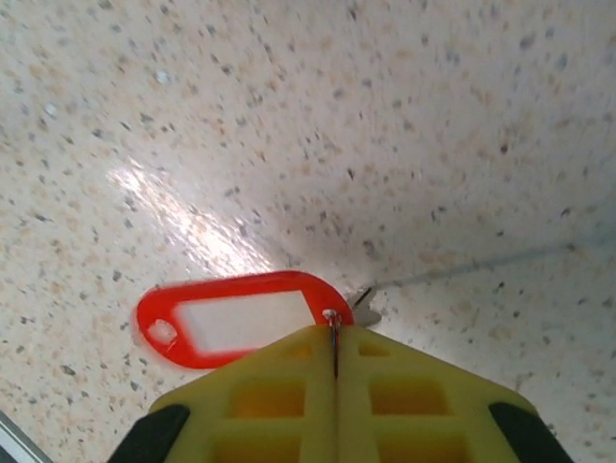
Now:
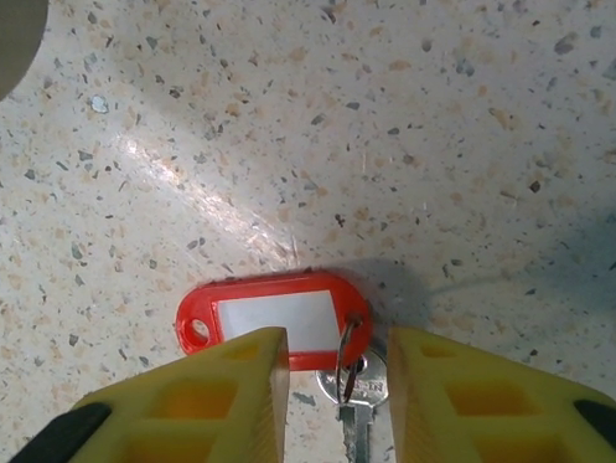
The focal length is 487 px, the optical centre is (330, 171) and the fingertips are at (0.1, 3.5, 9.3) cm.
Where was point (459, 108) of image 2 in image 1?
[447, 87]
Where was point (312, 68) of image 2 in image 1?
[337, 53]
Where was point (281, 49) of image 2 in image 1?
[313, 37]
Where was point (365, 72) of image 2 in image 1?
[377, 58]
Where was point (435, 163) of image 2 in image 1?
[428, 128]
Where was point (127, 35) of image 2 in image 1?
[191, 24]
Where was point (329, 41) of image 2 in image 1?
[350, 33]
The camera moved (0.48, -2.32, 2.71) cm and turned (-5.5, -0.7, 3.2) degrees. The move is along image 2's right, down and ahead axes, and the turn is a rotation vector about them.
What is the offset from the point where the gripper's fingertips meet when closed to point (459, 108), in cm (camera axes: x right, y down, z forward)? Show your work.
In image 1: (447, 87)
Lens distortion: small
Corrected for the turn = (447, 87) rotated by (5.5, 0.7, -3.2) degrees = (450, 31)
Shift in y = 31 − 108 = -77 px
Pixels from centre = 31 − 171 = -140 px
Depth = (focal length × move down − pixels from centre × move ahead) ÷ shift = (487 × (-2.32) − (-140) × 2.71) ÷ (-77) = (-1129.84 − (-379.4)) ÷ (-77) = -750.44 ÷ (-77) = 9.7 cm
Right of the camera = (x − centre x) × depth ÷ focal length = (459 − 330) × 9.7 ÷ 487 = 2.6 cm
Down from the camera = (y − centre y) × depth ÷ focal length = (108 − 171) × 9.7 ÷ 487 = -1.3 cm
From the fingertips = (right, down, depth) − fingertips = (2.6, -1.3, 9.7) − (0.1, 3.5, 9.3) = (2.5, -4.8, 0.4) cm
Would closing now pinch that exact spot? no
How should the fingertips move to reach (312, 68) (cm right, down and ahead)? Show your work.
In image 1: (337, 53)
Lens distortion: small
Corrected for the turn = (337, 53) rotated by (5.5, 0.7, -3.2) degrees = (335, 2)
Shift in y = 2 − 68 = -66 px
Pixels from centre = 2 − 171 = -169 px
Depth = (focal length × move down − pixels from centre × move ahead) ÷ shift = (487 × (-2.32) − (-169) × 2.71) ÷ (-66) = (-1129.84 − (-457.99)) ÷ (-66) = -671.85 ÷ (-66) = 10.2 cm
Right of the camera = (x − centre x) × depth ÷ focal length = (312 − 330) × 10.2 ÷ 487 = -0.4 cm
Down from the camera = (y − centre y) × depth ÷ focal length = (68 − 171) × 10.2 ÷ 487 = -2.2 cm
From the fingertips = (right, down, depth) − fingertips = (-0.4, -2.2, 10.2) − (0.1, 3.5, 9.3) = (-0.5, -5.7, 0.9) cm
Would closing now pinch that exact spot? no
